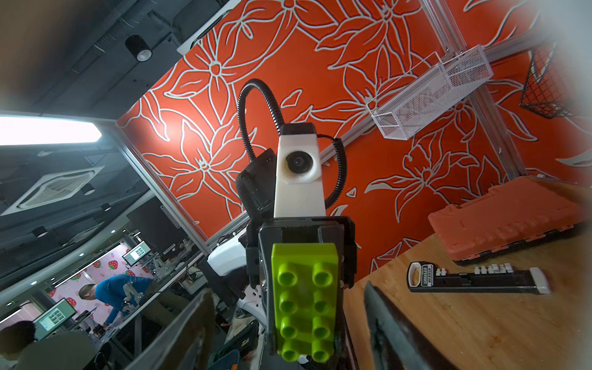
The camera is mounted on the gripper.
Getting the TCP in line with the green brick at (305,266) takes 0.3 inches right and 0.5 inches up.
The gripper's remaining advance to be level with the green brick is 0.2 inches.
